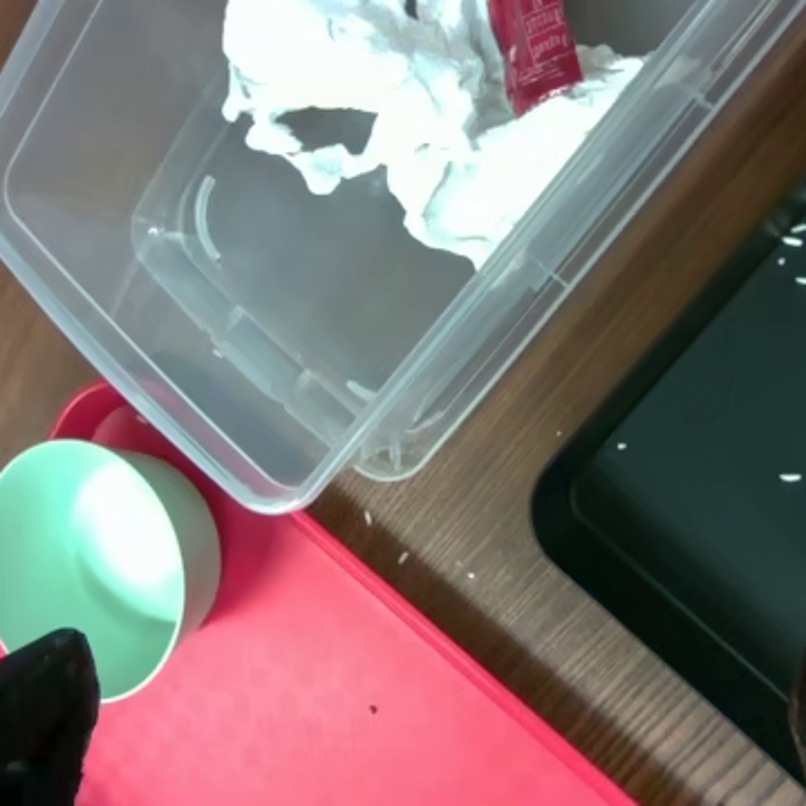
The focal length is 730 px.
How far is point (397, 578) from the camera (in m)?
0.326
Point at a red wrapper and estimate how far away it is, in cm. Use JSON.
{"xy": [536, 63], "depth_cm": 25.6}
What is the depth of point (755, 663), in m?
0.280
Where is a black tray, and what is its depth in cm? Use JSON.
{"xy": [735, 560], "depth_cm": 28.0}
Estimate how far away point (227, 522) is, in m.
0.350
